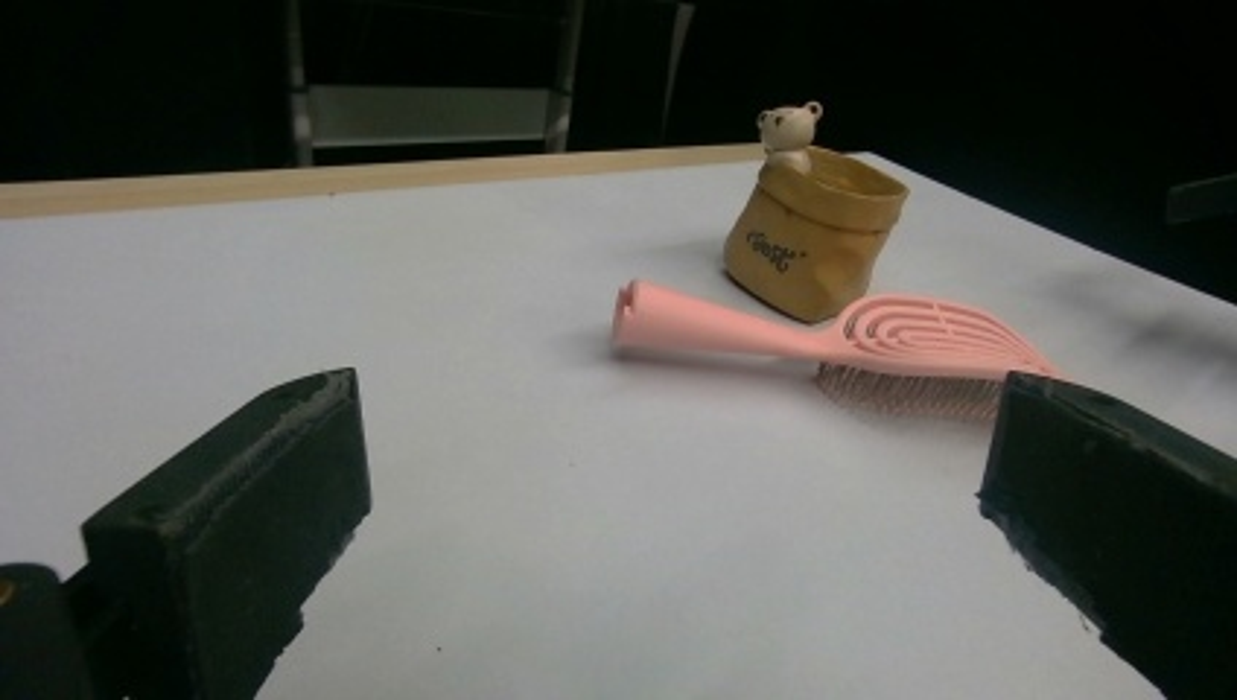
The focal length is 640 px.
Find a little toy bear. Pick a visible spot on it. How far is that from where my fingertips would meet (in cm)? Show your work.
Where the fingertips would meet: pixel (672, 391), depth ~ 11.4 cm
Little toy bear: pixel (789, 123), depth ~ 32.7 cm
Ahead = object depth - fingertip depth = 32.7 - 11.4 = 21.3 cm
Right of the fingertips ~ 7.9 cm
Down from the fingertips ~ -12.5 cm
Straight-line distance = sqrt(ahead**2 + right**2 + down**2) = sqrt(21.3**2 + 7.9**2 + (-12.5)**2) = 25.9 cm
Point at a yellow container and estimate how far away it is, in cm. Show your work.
Location: (809, 234)
Opposite edges: (752, 201), (875, 263)
Apparent span = sqrt((875 - 752)**2 + (263 - 201)**2) = 138 px
True span ~ 7.4 cm
Distance from the camera = focal length * true span / apparent span = 640 * 7.4 / 138 = 34.3 cm
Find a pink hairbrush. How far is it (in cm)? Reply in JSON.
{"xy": [917, 354], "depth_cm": 28.5}
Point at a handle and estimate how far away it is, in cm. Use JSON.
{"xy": [666, 319], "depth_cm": 27.5}
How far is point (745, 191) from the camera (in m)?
0.54
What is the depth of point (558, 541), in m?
0.20
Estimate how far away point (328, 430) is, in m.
0.08
